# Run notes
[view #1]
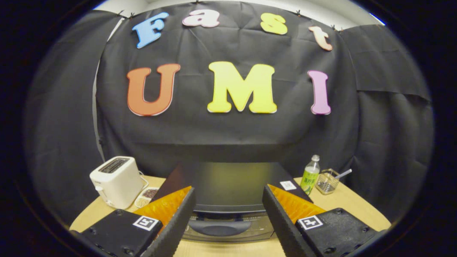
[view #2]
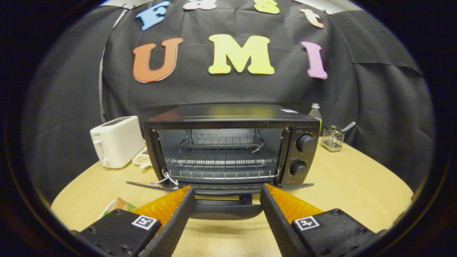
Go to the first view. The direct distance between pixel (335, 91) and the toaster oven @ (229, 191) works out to 91.9 cm.
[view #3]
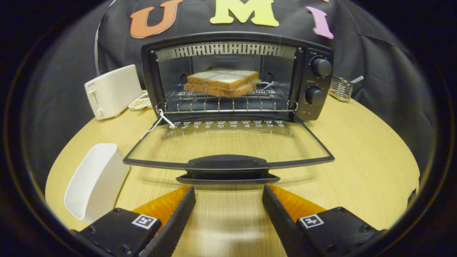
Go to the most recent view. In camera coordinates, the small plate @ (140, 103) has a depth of 38.3 cm.
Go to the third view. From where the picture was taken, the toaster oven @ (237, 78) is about 20.9 cm away.
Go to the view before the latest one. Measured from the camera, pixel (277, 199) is 10.2 cm away.
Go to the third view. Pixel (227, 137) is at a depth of 23.1 cm.
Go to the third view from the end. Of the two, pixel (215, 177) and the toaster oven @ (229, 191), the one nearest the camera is the toaster oven @ (229, 191).
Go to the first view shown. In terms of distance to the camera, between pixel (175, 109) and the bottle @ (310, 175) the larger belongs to pixel (175, 109).
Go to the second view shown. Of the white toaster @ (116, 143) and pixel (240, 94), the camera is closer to the white toaster @ (116, 143).
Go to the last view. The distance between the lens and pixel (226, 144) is 21.5 cm.
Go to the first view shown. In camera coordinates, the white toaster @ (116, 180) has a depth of 30.5 cm.
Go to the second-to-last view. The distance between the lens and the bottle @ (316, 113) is 42.1 cm.
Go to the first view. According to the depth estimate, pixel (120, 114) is 58.7 cm from the camera.
